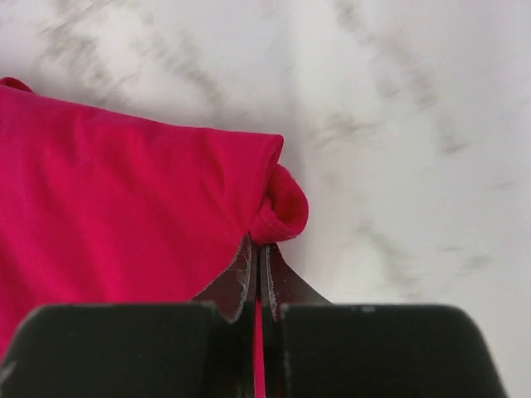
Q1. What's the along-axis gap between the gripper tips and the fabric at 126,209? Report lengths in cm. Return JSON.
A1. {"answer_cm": 2.9}

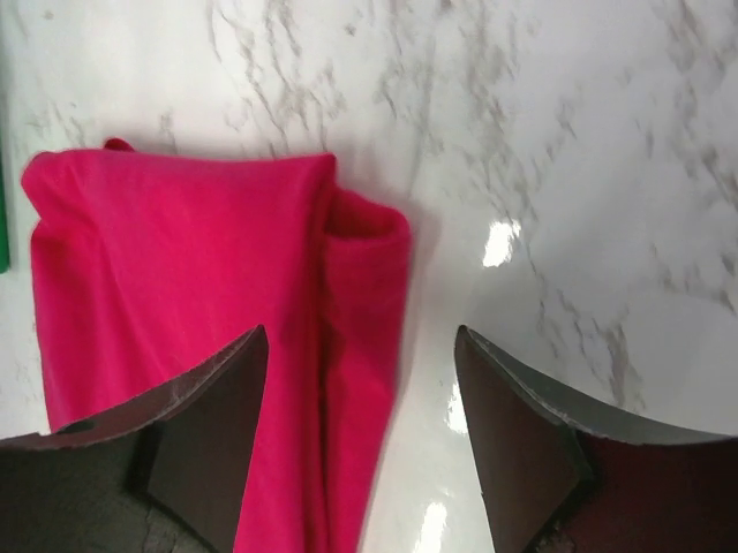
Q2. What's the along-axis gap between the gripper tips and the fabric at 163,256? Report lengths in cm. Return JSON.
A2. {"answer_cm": 6.4}

